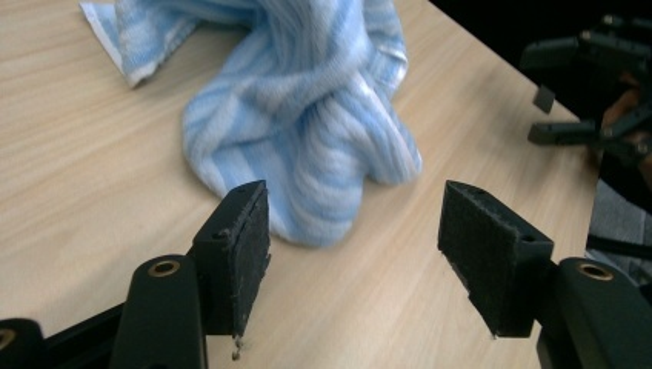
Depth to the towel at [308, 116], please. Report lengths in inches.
roughly 6.7 in
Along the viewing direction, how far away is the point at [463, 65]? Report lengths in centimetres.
roughly 36.0 cm
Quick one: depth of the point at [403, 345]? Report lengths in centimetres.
roughly 18.4 cm
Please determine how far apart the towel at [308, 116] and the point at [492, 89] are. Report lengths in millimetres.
roughly 271 mm
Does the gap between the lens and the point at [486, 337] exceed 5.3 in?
yes
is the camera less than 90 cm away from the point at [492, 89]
yes
